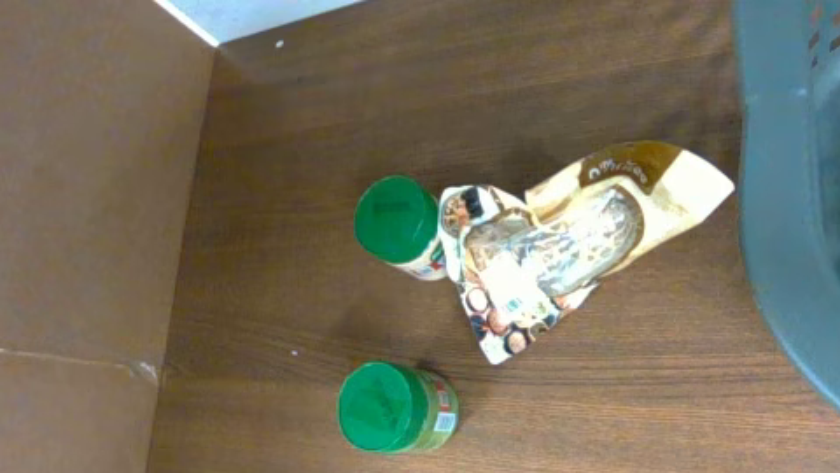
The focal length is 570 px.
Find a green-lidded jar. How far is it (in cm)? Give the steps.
Pixel: (398, 402)
Opposite edges: (338, 407), (457, 407)
Size in the image = 457 - 338 = 119 px
Physical size ≈ 9.4 cm
Distance = focal length × physical size / size in the image = 570 × 9.4 / 119 = 45.0 cm
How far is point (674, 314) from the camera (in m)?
0.421
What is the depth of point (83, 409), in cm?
56.2
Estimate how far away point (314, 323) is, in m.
0.565
